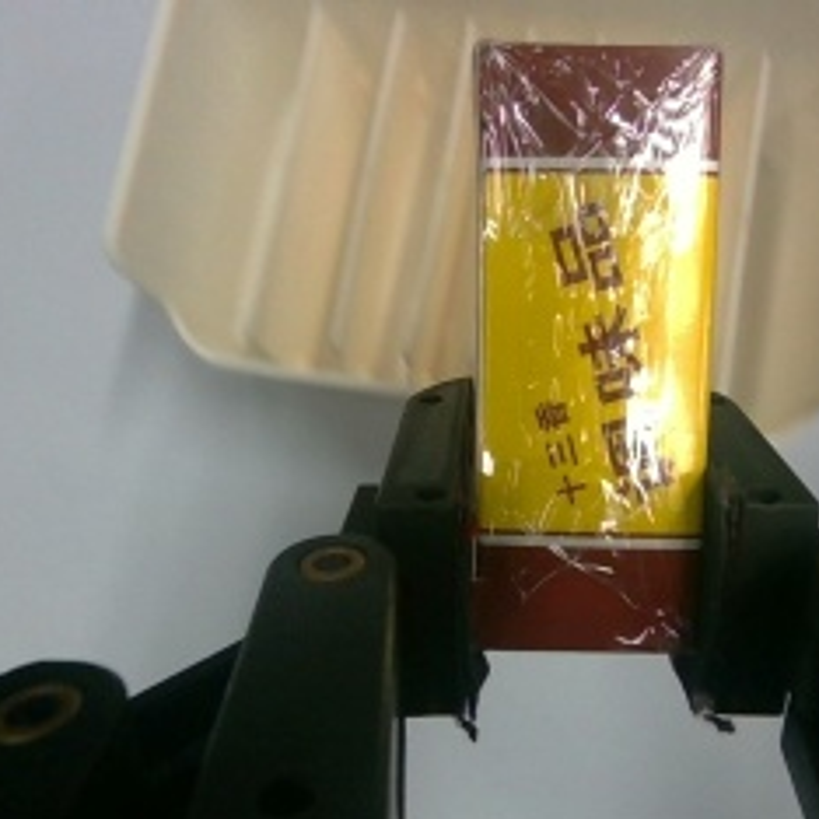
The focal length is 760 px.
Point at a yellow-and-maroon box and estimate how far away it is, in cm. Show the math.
Location: (600, 113)
Endpoints: (482, 346), (710, 347)
Span in the image = sqrt((710 - 482)**2 + (347 - 346)**2) = 228 px
Real span ~ 2.6 cm
Depth = focal length * real span / span in the image = 760 * 2.6 / 228 = 8.7 cm
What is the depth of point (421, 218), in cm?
27.5
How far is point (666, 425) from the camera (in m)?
0.087
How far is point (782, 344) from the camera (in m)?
0.284
